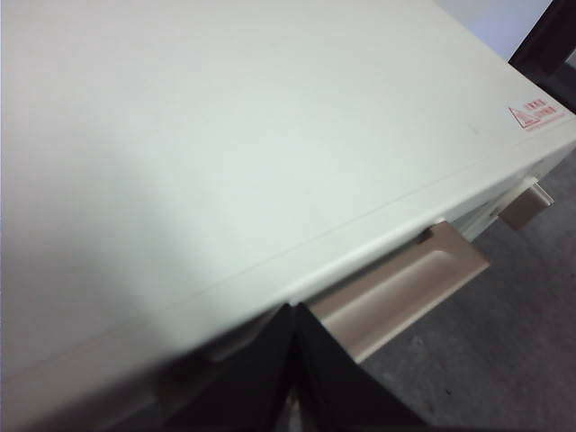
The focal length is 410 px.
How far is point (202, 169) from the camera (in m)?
0.142
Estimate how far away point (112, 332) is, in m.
0.103
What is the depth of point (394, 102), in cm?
19.8
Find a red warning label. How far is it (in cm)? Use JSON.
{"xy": [536, 112], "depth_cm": 23.3}
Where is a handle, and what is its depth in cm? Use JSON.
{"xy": [405, 288], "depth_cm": 14.8}
